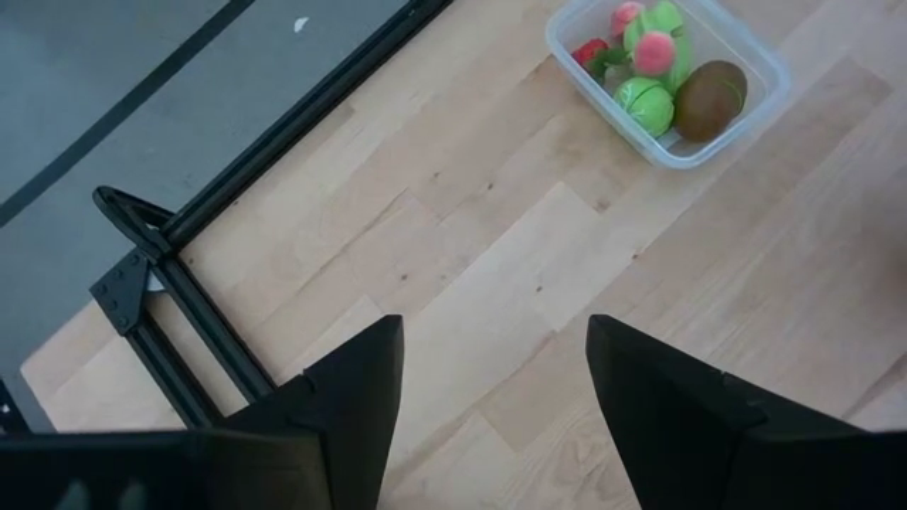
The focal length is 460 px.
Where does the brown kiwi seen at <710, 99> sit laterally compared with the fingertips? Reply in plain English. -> About 0.185 meters right.
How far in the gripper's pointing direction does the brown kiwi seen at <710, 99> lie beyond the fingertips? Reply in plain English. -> Approximately 0.278 meters.
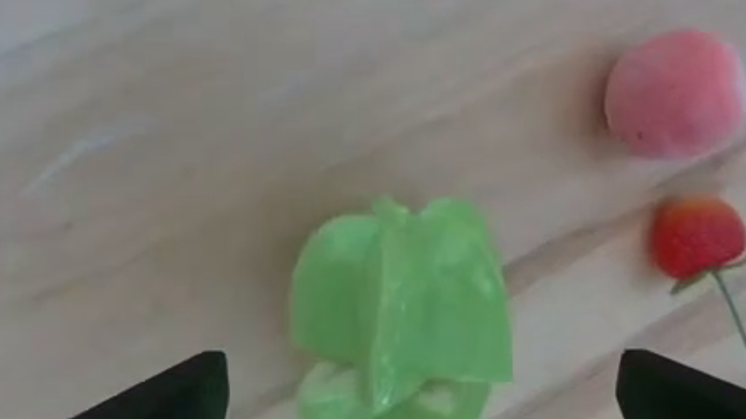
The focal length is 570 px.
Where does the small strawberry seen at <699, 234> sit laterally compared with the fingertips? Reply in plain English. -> About 0.084 meters right.
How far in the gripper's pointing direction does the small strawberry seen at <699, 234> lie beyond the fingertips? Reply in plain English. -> Approximately 0.065 meters.
